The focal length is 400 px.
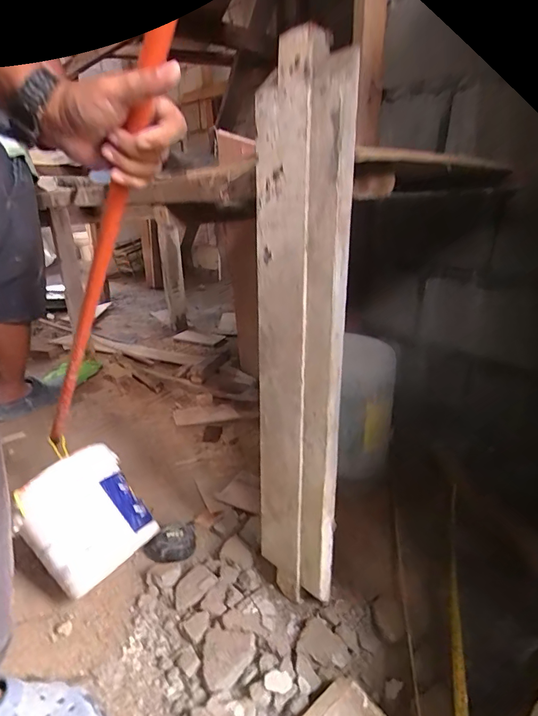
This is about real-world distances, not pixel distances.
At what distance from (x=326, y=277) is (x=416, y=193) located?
67.4 cm

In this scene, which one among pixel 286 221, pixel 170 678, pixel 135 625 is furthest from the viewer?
pixel 135 625

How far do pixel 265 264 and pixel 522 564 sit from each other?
0.853 metres

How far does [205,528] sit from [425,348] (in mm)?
754

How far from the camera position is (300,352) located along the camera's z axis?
565 millimetres

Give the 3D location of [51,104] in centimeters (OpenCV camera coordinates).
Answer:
(-19.4, -22.6, 35.9)

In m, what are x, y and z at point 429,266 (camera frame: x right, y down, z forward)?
(0.419, -0.241, 1.056)

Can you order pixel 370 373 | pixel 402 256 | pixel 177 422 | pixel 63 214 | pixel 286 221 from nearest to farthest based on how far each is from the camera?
1. pixel 286 221
2. pixel 370 373
3. pixel 402 256
4. pixel 177 422
5. pixel 63 214

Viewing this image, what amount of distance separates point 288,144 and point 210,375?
3.521ft

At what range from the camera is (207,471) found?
40.95 inches

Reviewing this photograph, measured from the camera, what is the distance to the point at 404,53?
903 mm

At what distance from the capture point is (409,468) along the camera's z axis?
46.08 inches

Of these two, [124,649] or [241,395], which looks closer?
[124,649]

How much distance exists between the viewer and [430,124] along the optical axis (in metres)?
0.938

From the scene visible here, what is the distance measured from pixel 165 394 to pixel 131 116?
3.654 ft

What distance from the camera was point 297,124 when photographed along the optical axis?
1.553ft

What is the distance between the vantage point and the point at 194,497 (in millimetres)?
940

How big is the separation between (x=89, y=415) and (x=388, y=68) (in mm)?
1289

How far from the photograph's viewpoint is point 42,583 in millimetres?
741

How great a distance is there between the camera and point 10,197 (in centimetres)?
102.1

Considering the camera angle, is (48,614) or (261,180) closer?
(261,180)

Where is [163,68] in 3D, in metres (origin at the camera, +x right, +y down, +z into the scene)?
(-0.085, -0.233, 0.324)

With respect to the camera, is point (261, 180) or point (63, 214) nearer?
point (261, 180)
